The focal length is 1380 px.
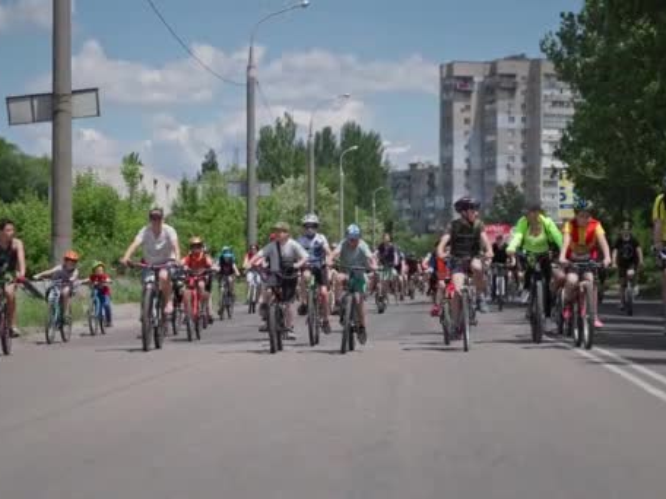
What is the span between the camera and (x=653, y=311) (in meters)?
31.3

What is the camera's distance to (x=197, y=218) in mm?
66508

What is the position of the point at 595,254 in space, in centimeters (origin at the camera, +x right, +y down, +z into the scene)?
(331, 6, 1754)

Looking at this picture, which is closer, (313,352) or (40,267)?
(313,352)

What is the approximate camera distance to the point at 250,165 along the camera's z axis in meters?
43.4

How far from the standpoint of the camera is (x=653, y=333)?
21133 millimetres

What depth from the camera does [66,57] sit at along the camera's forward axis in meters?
24.4

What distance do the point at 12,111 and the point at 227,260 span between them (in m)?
6.26

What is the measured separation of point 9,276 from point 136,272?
30.1 m

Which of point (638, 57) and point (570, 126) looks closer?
point (638, 57)

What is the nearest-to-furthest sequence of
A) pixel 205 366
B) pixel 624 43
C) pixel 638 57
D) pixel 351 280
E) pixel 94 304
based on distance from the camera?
pixel 205 366
pixel 351 280
pixel 94 304
pixel 638 57
pixel 624 43

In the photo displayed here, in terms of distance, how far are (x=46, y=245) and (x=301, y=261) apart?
3580 cm

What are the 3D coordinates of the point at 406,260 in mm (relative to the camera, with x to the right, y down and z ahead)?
(2375, 353, 44588)

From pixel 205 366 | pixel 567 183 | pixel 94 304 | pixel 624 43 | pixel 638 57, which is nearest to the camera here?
pixel 205 366

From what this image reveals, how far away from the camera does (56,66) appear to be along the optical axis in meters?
24.4

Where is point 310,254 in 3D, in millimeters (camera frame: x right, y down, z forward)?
(-300, 68, 18310)

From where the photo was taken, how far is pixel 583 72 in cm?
5342

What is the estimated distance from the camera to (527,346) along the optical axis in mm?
17396

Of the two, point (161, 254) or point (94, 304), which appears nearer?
point (161, 254)

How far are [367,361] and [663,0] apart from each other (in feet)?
47.4

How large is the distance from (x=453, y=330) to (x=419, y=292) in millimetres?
43846

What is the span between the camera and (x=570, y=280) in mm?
16952

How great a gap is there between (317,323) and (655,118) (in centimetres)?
2054
